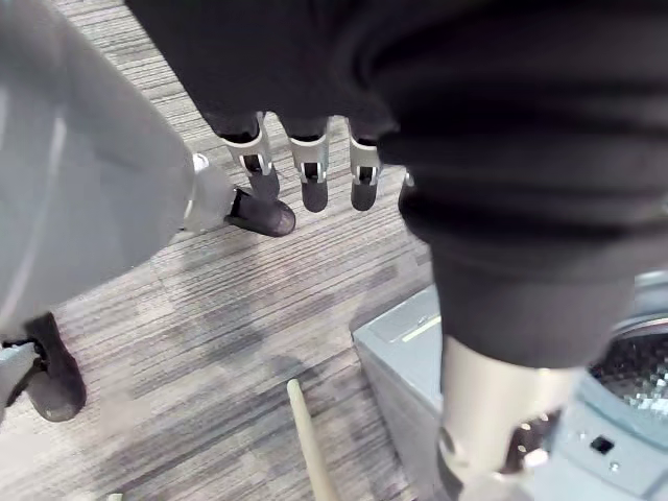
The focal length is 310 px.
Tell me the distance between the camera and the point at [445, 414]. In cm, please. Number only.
11.1

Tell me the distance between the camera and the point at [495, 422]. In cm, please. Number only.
9.6

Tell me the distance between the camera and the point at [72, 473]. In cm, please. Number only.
51.5

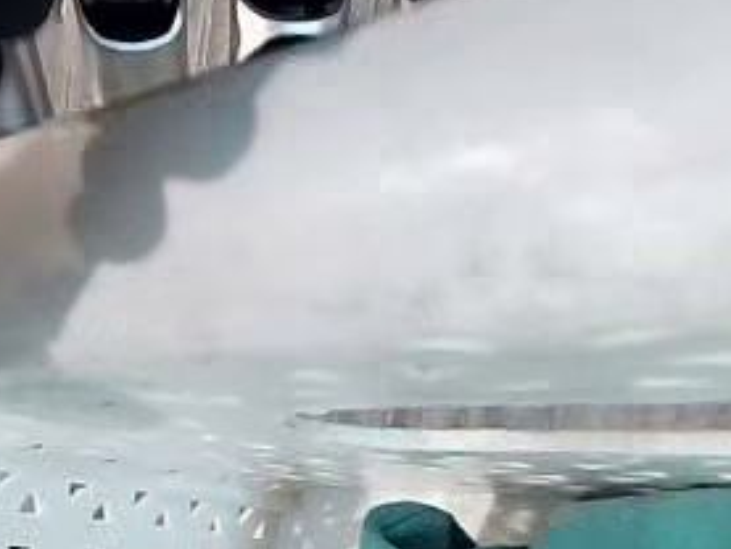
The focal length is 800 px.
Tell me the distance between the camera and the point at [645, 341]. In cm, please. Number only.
6.4

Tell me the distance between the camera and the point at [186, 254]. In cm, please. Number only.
7.1

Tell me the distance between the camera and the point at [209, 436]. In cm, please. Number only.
14.2

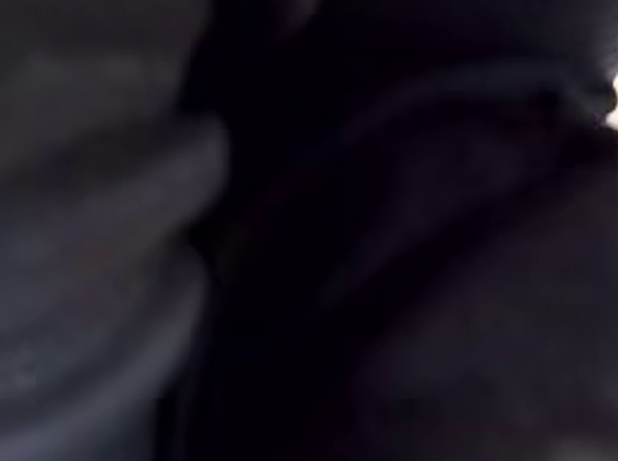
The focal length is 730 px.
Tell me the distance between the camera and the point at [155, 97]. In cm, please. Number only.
5.0

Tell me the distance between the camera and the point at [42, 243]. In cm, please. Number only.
4.6

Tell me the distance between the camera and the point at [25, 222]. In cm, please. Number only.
4.5

